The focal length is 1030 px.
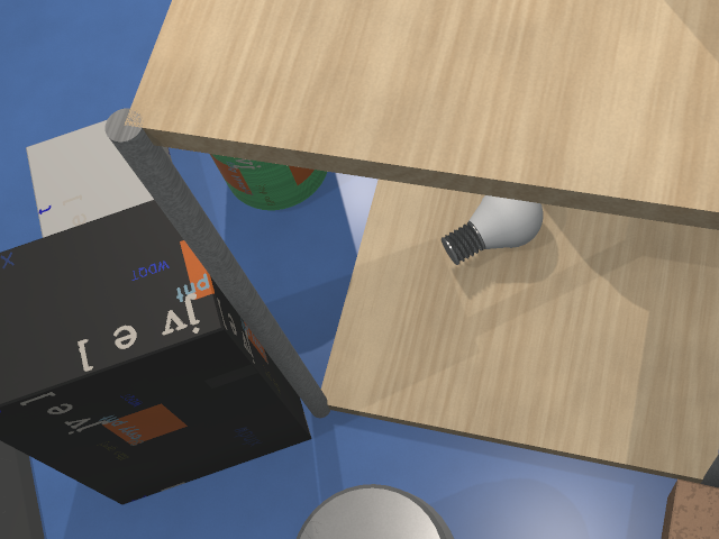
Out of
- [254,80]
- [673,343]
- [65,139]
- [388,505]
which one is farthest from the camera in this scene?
[65,139]

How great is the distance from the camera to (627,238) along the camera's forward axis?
0.53 metres

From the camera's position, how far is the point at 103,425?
1.402 feet

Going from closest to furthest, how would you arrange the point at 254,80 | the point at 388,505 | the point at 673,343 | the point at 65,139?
the point at 254,80
the point at 388,505
the point at 673,343
the point at 65,139

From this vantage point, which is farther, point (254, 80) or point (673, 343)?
point (673, 343)

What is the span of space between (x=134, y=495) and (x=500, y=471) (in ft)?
0.60

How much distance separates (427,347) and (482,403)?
1.61 inches

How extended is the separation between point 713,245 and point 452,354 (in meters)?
0.14

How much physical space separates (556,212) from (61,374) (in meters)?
0.28

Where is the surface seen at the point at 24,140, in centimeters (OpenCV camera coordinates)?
(-20.1, -7.7, 63.0)

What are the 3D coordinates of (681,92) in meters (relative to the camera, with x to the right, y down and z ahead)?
(0.082, -0.045, 0.260)

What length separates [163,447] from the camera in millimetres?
471

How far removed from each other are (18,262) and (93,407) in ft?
0.21

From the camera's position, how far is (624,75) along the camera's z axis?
0.27 meters

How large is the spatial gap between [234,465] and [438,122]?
0.30 metres

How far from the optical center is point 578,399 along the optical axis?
50.2cm

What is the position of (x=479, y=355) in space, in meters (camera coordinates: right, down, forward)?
(0.060, 0.043, 0.519)

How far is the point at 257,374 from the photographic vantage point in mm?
428

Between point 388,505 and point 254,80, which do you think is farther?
point 388,505

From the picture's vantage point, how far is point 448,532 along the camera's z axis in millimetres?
416

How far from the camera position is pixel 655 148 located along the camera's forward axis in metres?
0.26

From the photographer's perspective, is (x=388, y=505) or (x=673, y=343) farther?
(x=673, y=343)

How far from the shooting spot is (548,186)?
255 mm
